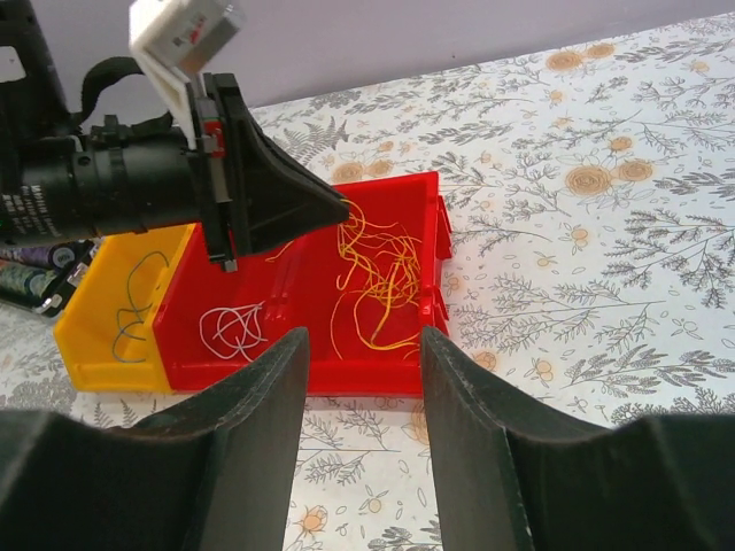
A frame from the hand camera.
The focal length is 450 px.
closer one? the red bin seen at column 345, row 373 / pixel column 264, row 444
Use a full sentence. Comparing the red bin seen at column 345, row 373 and pixel column 264, row 444, the smaller distance from the camera belongs to pixel column 264, row 444.
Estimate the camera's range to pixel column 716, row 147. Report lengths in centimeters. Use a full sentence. Seen from the camera, pixel column 716, row 147 lies at a depth of 40.0 cm.
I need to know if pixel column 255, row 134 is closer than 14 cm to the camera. No.
